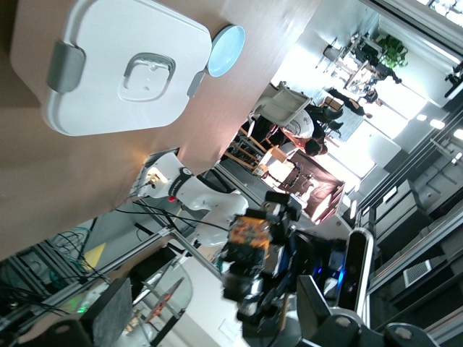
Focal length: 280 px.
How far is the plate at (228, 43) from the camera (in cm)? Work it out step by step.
Actual size ≈ 17.8 cm
Opposite edges: (217, 76), (234, 25)
Size in pixels = √((234 - 217)² + (76 - 25)²) = 54 px
Depth = focal length · actual size / size in pixels = 280 · 17.8 / 54 = 92.3 cm
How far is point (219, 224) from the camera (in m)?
1.033
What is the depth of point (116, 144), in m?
0.834
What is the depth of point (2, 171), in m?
0.578
